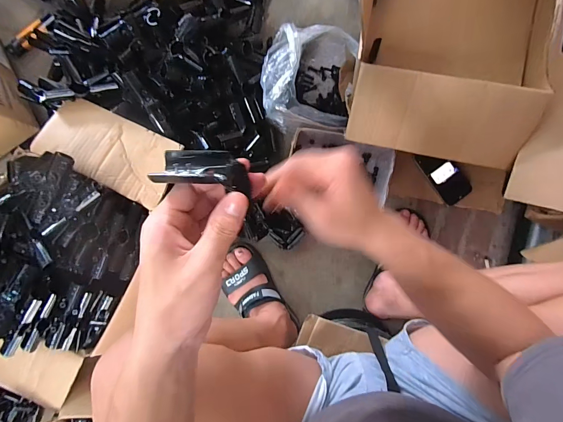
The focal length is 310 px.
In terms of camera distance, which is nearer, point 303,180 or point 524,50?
point 303,180

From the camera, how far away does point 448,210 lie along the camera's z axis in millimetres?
721

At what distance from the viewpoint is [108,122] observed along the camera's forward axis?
0.615 m

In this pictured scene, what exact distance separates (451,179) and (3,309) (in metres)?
0.917

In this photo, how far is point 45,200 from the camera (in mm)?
555

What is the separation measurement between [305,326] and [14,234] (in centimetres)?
56.5

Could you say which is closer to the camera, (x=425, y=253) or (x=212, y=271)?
(x=212, y=271)

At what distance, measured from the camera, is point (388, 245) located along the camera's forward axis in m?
0.315

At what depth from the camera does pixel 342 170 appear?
0.280 metres

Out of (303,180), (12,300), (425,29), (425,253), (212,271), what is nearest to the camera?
(212,271)

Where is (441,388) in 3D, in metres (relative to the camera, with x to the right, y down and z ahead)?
(0.229, 0.255, 0.449)

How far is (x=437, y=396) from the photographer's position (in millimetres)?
448

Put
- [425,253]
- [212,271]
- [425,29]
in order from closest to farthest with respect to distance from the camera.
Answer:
[212,271] → [425,253] → [425,29]

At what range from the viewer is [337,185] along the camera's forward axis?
0.279 meters

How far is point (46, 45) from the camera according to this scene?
0.673 meters

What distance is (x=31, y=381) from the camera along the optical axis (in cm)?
61.6

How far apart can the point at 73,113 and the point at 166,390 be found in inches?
23.12

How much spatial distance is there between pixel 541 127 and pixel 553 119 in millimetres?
23

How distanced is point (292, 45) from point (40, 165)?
0.513 m

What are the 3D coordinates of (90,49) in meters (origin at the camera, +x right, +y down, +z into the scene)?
(-0.372, -0.316, 0.611)

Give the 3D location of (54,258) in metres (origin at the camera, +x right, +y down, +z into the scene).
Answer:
(-0.410, 0.085, 0.566)

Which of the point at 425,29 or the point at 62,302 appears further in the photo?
the point at 425,29

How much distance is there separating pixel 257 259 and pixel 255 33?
50.4cm
